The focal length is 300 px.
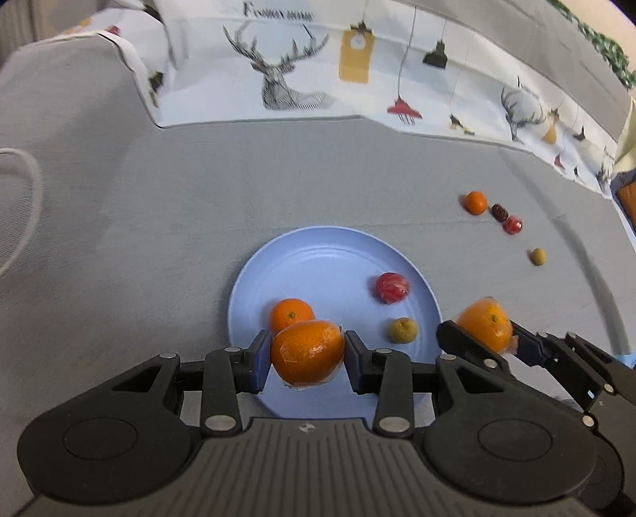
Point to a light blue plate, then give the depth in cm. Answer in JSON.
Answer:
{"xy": [318, 255], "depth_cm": 29.1}

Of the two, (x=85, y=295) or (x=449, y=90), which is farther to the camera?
(x=449, y=90)

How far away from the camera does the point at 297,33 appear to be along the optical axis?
0.407 m

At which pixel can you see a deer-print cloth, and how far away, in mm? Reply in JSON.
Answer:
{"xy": [298, 72], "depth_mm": 448}

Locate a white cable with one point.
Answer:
(36, 199)

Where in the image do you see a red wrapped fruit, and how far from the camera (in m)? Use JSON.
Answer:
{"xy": [513, 225], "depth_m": 0.386}

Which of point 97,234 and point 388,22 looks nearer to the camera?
point 97,234

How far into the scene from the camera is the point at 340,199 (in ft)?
1.154

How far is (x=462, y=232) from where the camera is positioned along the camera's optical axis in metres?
0.369

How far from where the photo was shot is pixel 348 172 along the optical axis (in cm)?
37.9

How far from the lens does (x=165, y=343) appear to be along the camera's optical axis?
217mm

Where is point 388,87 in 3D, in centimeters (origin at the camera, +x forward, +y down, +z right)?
(49.5, -35.0, 15.6)

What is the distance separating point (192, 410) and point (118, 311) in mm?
102

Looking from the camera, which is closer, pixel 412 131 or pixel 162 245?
pixel 162 245

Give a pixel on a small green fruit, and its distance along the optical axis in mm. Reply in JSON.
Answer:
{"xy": [402, 329], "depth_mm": 256}

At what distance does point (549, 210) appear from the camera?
17.96 inches

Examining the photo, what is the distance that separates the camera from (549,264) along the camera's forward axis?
0.380 m

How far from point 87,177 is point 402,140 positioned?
455 mm

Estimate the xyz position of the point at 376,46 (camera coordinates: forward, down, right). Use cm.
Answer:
(43.6, -41.1, 12.6)

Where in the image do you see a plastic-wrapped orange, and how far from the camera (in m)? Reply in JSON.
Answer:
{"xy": [308, 352], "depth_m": 0.124}

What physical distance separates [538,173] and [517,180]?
0.390ft

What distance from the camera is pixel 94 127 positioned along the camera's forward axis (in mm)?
215

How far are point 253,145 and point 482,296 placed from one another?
357 millimetres
